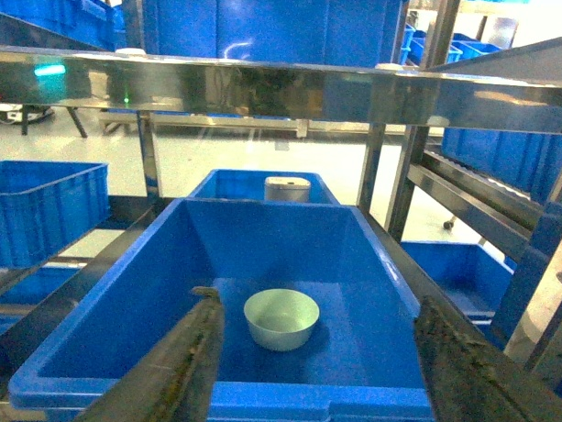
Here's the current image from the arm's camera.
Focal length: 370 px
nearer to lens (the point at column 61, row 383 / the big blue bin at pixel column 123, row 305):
The point at column 61, row 383.
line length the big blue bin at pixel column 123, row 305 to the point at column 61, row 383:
15.5 cm.
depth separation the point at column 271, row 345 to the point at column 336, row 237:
18.3 cm.
